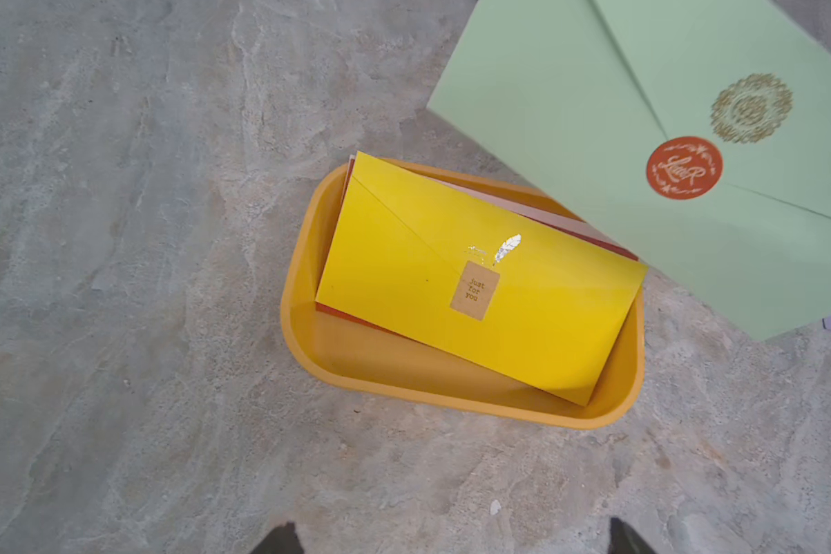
- What's the along-axis gap between the gripper tips and the pale green paper envelope at pixel column 619, row 25? Answer in a sentence.
- The approach depth from the fingertips to the pale green paper envelope at pixel column 619, row 25 is about 14.2 cm.
- What's the image-vertical offset of the pale green paper envelope at pixel column 619, row 25 from the gripper's line in the wrist camera? Answer in a sentence.
- In the tool frame, the up-or-down offset from the tool line to the pale green paper envelope at pixel column 619, row 25 is 8.7 cm up.
- You're trying to reach the shallow yellow plastic tray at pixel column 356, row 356. Move left or right? Answer in a sentence.
- In the photo, the shallow yellow plastic tray is found to the left of the gripper.
- Relative to the hand, does the pale green paper envelope at pixel column 619, row 25 fall on the left or right? Answer in a sentence.
- Horizontally, the pale green paper envelope at pixel column 619, row 25 is offset from the gripper to the right.
